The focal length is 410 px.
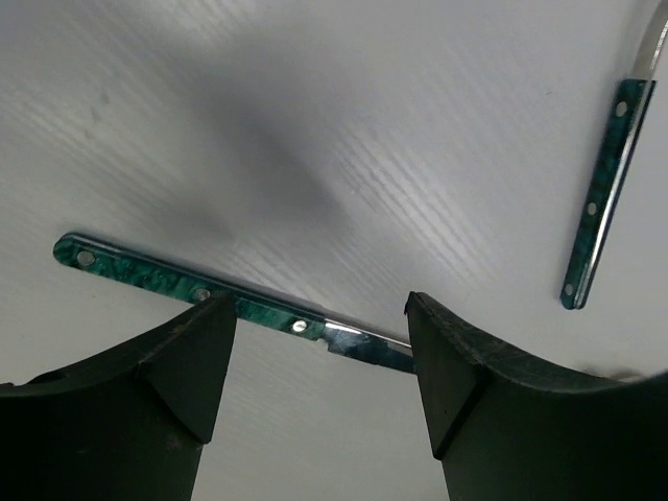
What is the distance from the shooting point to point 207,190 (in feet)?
0.532

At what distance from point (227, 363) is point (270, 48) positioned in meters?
0.112

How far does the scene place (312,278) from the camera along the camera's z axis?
188 mm

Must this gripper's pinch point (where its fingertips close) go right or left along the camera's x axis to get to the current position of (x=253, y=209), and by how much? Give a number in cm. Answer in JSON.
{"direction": "left", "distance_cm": 2.9}

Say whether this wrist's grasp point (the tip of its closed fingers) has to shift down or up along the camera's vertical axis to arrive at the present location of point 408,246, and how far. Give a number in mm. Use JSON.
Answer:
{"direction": "up", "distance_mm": 21}

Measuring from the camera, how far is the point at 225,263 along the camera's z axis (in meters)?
0.177

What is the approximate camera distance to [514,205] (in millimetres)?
193

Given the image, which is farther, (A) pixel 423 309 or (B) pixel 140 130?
(B) pixel 140 130

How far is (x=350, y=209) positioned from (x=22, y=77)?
12.5 cm

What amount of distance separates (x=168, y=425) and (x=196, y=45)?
12.2cm

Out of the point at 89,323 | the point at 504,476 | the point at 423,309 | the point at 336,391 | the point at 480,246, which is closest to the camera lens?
the point at 504,476

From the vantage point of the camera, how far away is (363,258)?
0.189m

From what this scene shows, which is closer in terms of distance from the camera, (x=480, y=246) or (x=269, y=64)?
(x=269, y=64)

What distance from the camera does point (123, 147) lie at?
0.490ft

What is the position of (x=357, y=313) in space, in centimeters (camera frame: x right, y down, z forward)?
(1.0, 2.8, 20.2)

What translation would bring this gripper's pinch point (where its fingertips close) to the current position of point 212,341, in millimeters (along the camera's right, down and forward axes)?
(-31, 9, -28)

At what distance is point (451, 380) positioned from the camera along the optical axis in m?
0.095

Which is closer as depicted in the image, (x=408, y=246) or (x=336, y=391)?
(x=408, y=246)

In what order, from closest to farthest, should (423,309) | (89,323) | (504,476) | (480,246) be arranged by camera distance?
(504,476) → (423,309) → (89,323) → (480,246)

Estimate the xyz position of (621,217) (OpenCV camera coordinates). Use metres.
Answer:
(0.147, -0.020, 0.209)

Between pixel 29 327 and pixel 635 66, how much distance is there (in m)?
0.281

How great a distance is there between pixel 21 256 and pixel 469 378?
0.559ft

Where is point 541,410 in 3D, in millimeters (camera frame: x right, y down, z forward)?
(27, 20, 54)

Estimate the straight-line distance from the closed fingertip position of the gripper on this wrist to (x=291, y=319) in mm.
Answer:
45

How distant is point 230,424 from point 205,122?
0.154 meters

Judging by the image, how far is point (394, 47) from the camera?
0.153 meters

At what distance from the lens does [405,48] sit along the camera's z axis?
0.505 ft
